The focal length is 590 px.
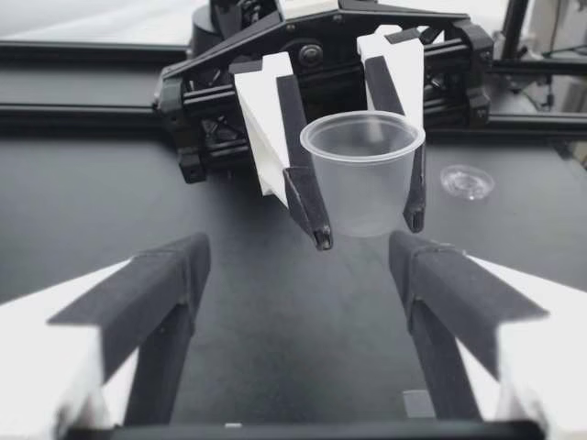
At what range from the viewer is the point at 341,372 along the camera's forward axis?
0.349 m

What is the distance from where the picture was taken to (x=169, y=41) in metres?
0.810

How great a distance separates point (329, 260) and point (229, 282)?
75 millimetres

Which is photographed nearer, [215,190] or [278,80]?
[278,80]

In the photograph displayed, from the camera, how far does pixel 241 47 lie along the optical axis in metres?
0.248

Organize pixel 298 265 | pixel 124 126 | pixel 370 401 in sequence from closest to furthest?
1. pixel 370 401
2. pixel 298 265
3. pixel 124 126

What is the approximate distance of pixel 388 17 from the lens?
0.800ft

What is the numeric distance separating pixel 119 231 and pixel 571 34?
3.632 ft

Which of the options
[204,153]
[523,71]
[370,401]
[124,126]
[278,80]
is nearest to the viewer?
[278,80]

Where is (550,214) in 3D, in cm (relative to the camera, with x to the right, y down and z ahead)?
(20.0, -0.2, 48.9)

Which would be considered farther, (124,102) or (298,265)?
(124,102)

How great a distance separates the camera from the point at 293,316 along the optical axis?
38.5 centimetres

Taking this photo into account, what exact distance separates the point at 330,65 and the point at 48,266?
27.3 centimetres

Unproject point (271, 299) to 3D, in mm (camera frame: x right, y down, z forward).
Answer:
(-27, 56, 397)

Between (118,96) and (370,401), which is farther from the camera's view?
(118,96)

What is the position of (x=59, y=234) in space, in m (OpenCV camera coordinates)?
(-0.192, 0.013, 0.445)

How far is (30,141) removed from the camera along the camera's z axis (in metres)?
0.554

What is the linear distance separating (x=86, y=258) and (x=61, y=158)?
0.497 feet

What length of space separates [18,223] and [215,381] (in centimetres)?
22.5

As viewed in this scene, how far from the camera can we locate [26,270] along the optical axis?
0.410m

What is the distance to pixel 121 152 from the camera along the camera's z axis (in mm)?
544

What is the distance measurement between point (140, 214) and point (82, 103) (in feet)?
0.622

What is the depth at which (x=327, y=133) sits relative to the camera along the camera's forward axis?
194mm
